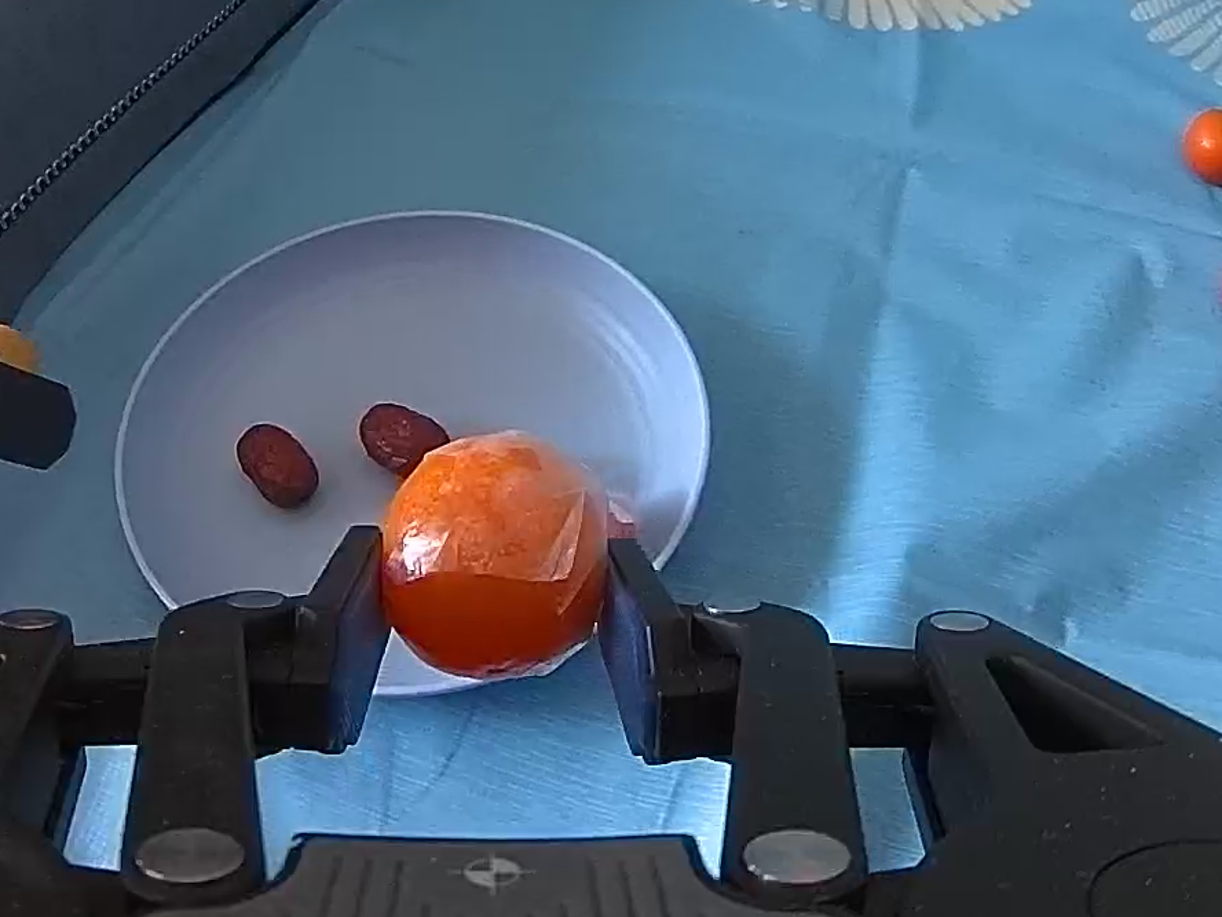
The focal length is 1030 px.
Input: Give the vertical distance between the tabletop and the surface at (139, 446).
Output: 2.8 cm.
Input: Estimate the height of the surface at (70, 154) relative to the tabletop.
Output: 4.4 cm.
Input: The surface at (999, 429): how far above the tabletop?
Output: 0.0 cm.
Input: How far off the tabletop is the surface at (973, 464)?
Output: 0.0 cm.
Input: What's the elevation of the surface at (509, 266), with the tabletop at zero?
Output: 1.7 cm.
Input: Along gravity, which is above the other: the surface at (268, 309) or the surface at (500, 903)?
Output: The surface at (500, 903).
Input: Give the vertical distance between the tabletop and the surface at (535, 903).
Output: 23.0 cm.
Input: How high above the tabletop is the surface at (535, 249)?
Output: 2.2 cm.
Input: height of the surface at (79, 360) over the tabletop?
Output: 2.0 cm.
